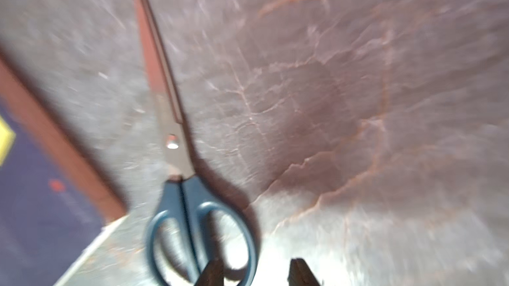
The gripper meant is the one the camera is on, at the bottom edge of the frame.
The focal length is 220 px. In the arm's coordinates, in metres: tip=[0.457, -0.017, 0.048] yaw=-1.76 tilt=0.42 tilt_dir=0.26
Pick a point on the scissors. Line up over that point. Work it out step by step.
Scissors: pixel (188, 201)
Where the gripper would land: (265, 238)
Offset right in the picture ≈ -0.042 m
Offset up in the picture ≈ 0.021 m
Picture right, in the arm's axes = (cos(yaw), sin(yaw)) = (cos(-1.76), sin(-1.76)) = (-0.188, -0.982)
Picture up, in the arm's axes = (-sin(yaw), cos(yaw)) = (0.982, -0.188)
Move = offset right × picture right + offset up × picture up = -0.042 × (-0.188, -0.982) + 0.021 × (0.982, -0.188) = (0.029, 0.037) m
Goal = tip + move = (0.457, -0.017) + (0.029, 0.037) = (0.486, 0.020) m
Distance to move = √(0.029² + 0.037²) = 0.047 m
Lined up to begin with (within 0.02 m)? 0.047 ≥ 0.02, so no
